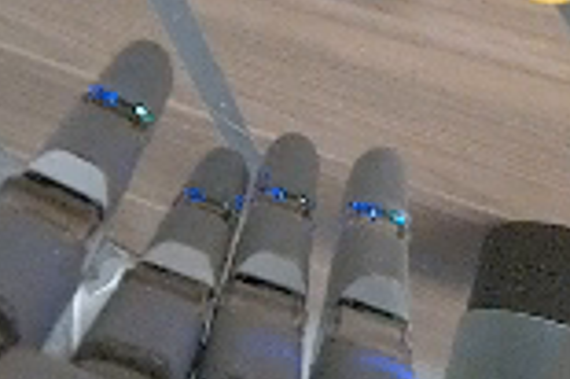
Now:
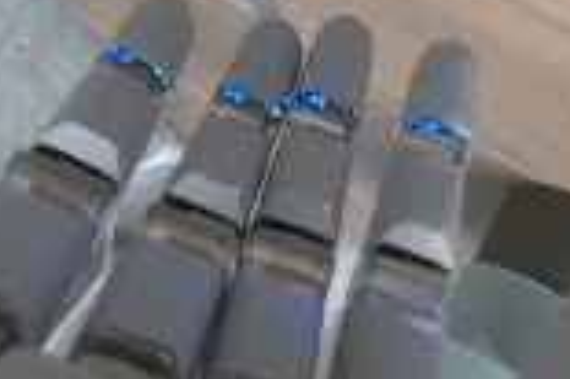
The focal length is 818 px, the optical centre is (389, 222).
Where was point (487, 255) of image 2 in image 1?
[481, 302]
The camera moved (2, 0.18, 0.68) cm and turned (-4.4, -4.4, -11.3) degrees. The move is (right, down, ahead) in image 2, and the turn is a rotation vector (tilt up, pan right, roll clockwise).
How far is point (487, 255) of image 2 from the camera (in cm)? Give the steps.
Same point in image 1: (481, 302)
Lens distortion: small, but non-square pixels can throw off triangulation
Estimated depth ~ 33.1 cm
